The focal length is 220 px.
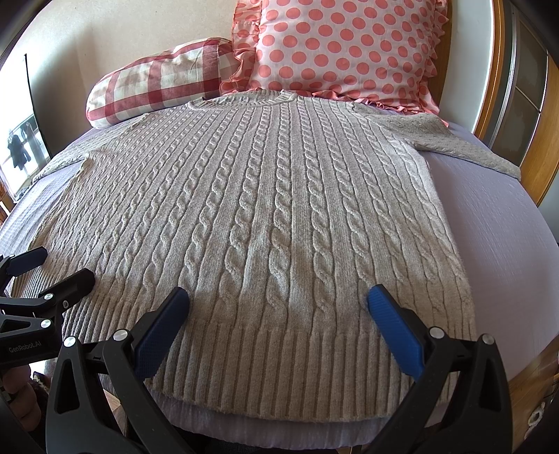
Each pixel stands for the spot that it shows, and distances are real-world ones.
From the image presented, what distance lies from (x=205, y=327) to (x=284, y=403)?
0.056 metres

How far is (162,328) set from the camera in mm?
74

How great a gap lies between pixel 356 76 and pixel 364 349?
0.459 metres

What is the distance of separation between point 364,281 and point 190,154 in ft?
0.694

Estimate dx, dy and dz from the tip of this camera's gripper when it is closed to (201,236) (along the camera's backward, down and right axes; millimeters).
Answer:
(-8, -31, -53)

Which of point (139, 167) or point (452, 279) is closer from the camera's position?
point (452, 279)

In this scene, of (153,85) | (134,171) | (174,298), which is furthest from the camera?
(153,85)

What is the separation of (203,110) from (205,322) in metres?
0.364

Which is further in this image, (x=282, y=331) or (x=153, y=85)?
(x=153, y=85)

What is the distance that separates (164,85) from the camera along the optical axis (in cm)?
33.3

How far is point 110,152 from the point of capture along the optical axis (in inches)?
9.70

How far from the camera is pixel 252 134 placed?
0.242 m

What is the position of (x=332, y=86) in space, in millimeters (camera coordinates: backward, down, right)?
(-377, -300, 113)

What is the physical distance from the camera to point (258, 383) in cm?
8.1

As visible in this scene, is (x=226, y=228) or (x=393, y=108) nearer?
(x=226, y=228)

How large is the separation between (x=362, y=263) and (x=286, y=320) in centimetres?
5.8

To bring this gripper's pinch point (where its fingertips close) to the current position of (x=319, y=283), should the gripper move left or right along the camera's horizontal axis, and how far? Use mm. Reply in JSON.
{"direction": "right", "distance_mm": 21}

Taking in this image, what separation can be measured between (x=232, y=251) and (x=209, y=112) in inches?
11.73

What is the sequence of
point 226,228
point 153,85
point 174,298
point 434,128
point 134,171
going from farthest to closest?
point 153,85, point 434,128, point 134,171, point 226,228, point 174,298

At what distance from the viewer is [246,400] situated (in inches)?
2.95

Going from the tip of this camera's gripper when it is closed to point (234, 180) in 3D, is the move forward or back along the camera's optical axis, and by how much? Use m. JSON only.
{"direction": "forward", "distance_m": 0.050}

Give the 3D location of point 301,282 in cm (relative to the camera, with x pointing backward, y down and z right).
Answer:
(-11.6, 3.0, 1.2)

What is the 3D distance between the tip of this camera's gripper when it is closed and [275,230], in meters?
0.037

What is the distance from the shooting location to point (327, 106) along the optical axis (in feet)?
1.049

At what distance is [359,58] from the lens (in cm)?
31.2

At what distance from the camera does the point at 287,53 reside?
316mm

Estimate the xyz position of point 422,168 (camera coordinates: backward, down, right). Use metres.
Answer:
(-0.179, -0.061, 0.147)
